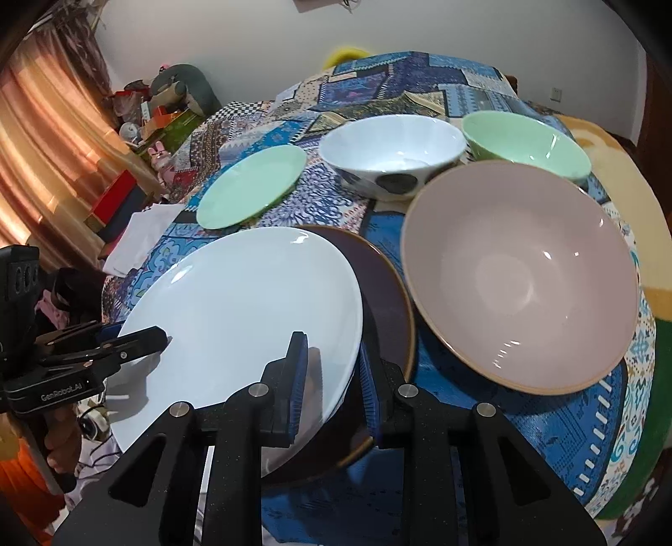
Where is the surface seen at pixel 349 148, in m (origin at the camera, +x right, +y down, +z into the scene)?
(0.022, -0.143, 0.257)

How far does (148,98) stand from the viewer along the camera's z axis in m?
1.136

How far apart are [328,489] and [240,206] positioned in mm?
327

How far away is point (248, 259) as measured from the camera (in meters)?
0.180

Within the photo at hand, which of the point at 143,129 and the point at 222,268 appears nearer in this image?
the point at 222,268

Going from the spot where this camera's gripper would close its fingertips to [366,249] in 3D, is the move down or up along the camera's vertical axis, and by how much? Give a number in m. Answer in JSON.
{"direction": "up", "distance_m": 0.056}

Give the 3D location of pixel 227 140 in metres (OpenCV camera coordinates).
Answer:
(-0.373, -0.509, 0.802)

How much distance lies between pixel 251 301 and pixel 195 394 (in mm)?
73

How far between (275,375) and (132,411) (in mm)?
135

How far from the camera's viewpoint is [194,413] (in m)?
0.066

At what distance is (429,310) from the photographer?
10.9cm

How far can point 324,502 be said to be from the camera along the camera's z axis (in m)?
0.101

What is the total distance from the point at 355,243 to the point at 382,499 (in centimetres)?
16.0

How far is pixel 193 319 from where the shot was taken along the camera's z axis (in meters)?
0.173

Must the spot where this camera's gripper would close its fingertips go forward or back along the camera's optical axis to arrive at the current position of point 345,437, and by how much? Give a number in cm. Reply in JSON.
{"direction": "back", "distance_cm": 1.9}

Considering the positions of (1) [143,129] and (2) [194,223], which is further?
(1) [143,129]

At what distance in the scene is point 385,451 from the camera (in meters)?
0.110

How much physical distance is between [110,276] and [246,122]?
2.334 ft

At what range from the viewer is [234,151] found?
1.844ft

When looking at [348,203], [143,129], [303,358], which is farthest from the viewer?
[143,129]

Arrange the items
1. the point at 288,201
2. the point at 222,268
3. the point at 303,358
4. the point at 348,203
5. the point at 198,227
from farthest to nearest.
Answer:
1. the point at 198,227
2. the point at 288,201
3. the point at 348,203
4. the point at 222,268
5. the point at 303,358

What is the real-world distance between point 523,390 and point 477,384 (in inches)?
1.80

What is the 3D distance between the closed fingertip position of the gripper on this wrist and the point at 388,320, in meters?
0.035

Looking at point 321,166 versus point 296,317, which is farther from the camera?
point 321,166

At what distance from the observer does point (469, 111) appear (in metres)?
0.326

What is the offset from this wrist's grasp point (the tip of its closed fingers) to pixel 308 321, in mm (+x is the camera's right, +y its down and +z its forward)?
(-12, -14, 11)

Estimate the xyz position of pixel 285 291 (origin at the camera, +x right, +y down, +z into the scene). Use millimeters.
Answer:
(-26, 8, 158)
